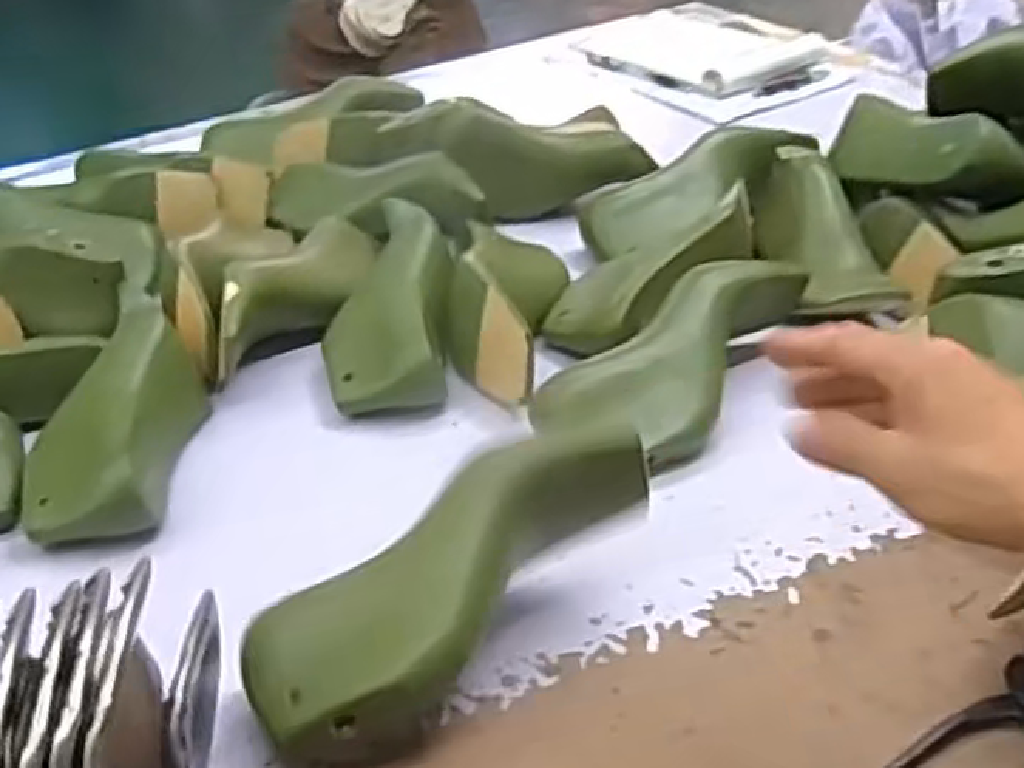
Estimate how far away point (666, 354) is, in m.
0.720
